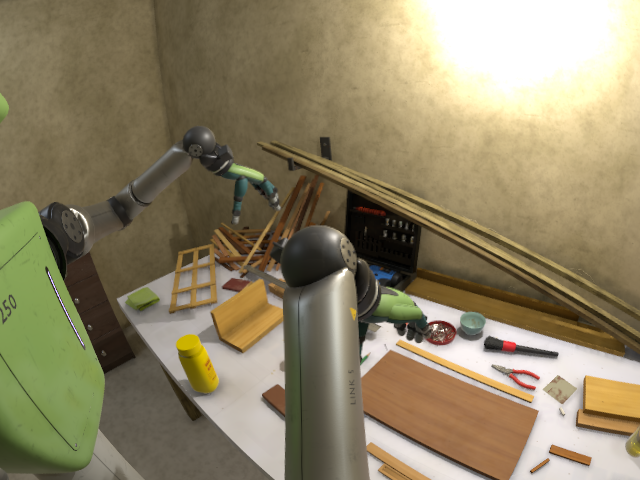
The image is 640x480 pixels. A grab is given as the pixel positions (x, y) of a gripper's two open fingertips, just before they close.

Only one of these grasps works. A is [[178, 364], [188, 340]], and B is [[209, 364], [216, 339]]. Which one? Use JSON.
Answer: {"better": "A", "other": "misses"}

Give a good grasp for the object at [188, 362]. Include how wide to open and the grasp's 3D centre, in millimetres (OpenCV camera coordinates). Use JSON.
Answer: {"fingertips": [[175, 358], [208, 346]], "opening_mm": 85, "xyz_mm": [-297, 261, 704]}

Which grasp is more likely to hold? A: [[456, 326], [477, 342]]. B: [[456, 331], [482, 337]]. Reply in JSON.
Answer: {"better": "B", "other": "blocked"}

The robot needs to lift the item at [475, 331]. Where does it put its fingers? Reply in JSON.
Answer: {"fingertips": [[455, 331], [484, 337]]}

